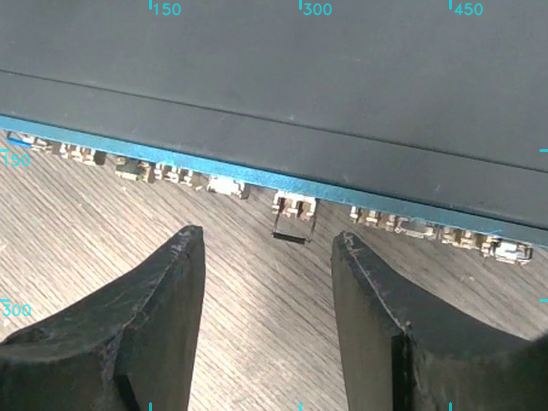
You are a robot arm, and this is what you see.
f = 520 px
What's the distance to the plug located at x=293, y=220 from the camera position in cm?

17.4 cm.

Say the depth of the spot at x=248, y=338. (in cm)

20.5 cm.

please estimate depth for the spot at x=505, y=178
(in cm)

14.8 cm.

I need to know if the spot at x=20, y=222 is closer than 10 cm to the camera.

No.

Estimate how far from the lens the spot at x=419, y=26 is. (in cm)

15.6 cm.

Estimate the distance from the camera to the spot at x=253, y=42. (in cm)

16.7 cm.

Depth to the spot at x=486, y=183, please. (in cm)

14.9 cm.

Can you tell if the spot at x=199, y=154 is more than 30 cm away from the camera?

No.

